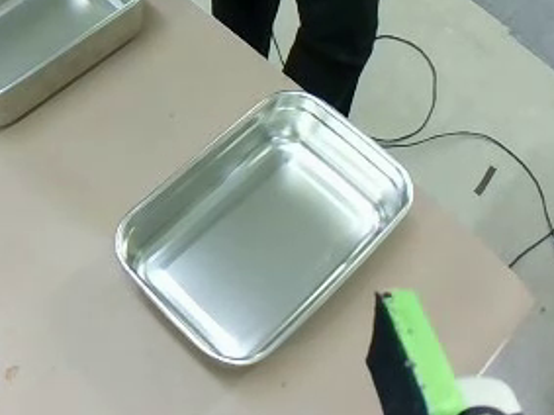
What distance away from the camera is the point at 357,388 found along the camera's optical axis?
1.557ft

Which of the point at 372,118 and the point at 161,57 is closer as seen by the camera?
the point at 161,57

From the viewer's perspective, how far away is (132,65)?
0.57m

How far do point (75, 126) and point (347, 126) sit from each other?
21.1cm

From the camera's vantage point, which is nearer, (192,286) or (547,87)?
(192,286)

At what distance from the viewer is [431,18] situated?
180.6cm

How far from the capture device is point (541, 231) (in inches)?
61.20

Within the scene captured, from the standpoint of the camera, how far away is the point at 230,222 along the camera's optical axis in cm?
51.6

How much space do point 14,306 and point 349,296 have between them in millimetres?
236

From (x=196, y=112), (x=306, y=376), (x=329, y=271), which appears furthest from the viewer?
(x=196, y=112)

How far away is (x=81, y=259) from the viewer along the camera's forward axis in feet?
1.61

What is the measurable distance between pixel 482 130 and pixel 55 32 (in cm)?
129.1

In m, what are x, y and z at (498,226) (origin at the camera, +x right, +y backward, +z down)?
(0.500, -1.551, 0.050)

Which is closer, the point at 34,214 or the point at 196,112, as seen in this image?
the point at 34,214

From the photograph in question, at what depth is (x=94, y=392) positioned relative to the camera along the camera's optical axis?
45.1 centimetres

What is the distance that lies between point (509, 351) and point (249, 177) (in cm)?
108.4

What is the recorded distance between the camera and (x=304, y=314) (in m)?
0.45

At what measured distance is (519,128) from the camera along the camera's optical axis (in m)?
1.68

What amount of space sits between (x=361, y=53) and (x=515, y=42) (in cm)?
77.9

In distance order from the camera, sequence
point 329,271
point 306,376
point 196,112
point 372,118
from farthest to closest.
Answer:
1. point 372,118
2. point 196,112
3. point 329,271
4. point 306,376

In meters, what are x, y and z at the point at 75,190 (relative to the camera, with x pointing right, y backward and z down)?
(-0.149, -0.513, -0.011)

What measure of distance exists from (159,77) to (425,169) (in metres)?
1.12

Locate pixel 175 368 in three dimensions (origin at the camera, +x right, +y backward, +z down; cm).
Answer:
(-6.5, -46.6, 10.9)
